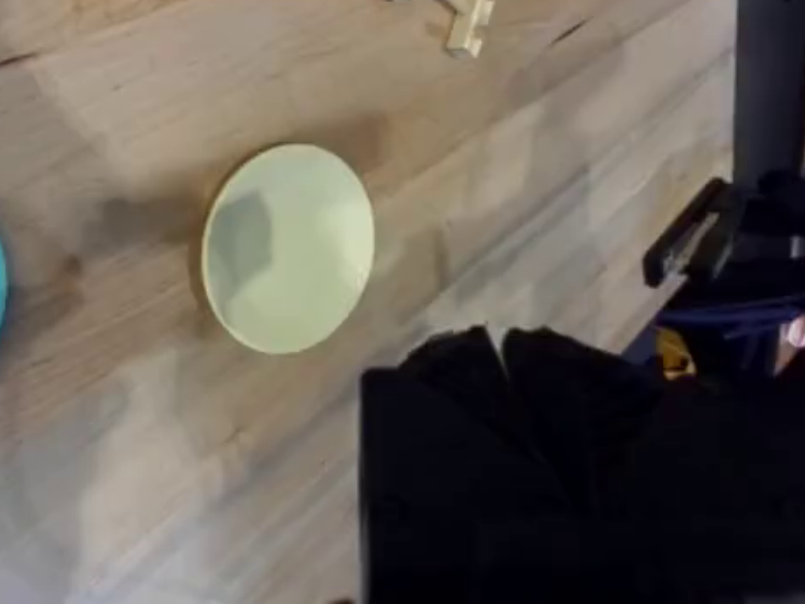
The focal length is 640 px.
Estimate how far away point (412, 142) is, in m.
0.400
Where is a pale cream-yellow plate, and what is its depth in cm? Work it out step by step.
Pixel: (287, 254)
Endpoints: (287, 146), (287, 352)
Size in the image = 352 - 146 = 206 px
True size ≈ 11.4 cm
Distance = focal length * true size / size in the image = 640 * 11.4 / 206 = 35.4 cm
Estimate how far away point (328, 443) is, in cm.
40.5
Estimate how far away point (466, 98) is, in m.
0.425
